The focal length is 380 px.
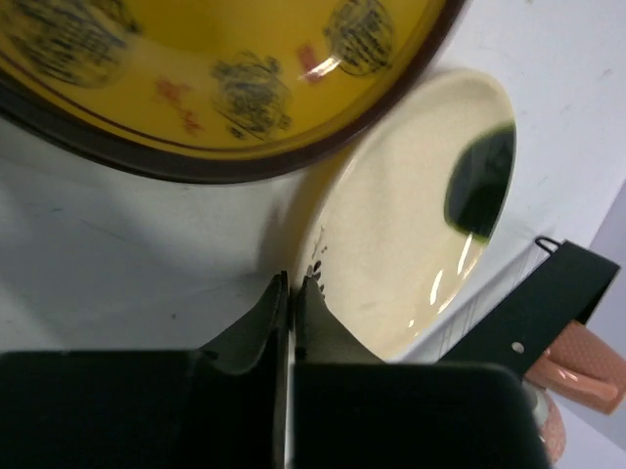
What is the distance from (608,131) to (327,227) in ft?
1.19

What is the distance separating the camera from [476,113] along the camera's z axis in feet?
0.59

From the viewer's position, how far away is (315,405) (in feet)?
0.10

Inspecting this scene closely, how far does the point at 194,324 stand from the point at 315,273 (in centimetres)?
5.0

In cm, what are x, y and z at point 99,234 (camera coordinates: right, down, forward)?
(-5.6, -0.1, 10.0)

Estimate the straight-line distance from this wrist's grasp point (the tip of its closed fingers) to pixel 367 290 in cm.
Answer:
5.8

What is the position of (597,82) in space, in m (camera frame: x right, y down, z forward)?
(0.211, -0.114, 0.280)

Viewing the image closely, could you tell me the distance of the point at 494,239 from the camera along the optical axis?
11.98 inches

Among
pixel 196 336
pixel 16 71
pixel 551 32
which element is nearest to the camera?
pixel 16 71

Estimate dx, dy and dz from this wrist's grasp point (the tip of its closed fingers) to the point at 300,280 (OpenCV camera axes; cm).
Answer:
(0.2, -0.2, -1.4)

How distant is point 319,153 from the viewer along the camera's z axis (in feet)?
0.38

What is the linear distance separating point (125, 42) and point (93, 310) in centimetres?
7.3

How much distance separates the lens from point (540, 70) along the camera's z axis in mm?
213

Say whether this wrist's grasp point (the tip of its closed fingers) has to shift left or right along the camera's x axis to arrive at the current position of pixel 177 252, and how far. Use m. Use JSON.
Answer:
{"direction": "left", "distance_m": 0.036}

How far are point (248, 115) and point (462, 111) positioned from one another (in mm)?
114

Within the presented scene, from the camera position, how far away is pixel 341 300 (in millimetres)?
182

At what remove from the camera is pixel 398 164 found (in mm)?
164

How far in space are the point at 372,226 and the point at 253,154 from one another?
0.08 metres

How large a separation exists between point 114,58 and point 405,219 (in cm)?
14.4

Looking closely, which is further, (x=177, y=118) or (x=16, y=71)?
(x=177, y=118)

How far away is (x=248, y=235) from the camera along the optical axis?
13.4 cm

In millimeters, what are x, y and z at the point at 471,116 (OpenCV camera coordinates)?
(76, -57, 180)

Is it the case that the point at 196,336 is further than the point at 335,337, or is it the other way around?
the point at 196,336

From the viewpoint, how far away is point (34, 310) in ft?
0.33

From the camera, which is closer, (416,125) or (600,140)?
(416,125)

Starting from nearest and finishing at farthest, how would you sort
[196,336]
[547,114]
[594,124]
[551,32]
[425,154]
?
[196,336], [425,154], [551,32], [547,114], [594,124]

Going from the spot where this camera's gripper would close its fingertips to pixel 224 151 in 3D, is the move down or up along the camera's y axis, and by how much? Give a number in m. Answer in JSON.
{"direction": "up", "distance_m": 0.039}
